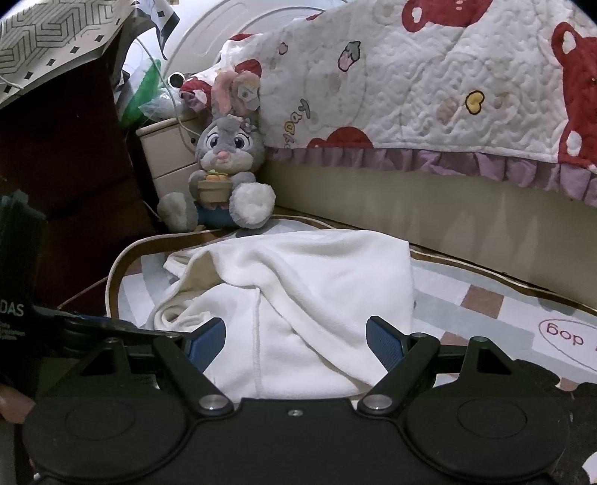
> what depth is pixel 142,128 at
Approx. 69.2 cm.
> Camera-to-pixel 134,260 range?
Approx. 56.0 cm.
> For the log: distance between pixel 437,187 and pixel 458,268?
Approx. 16.1 cm.
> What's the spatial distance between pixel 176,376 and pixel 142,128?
Approx. 86.9 cm.
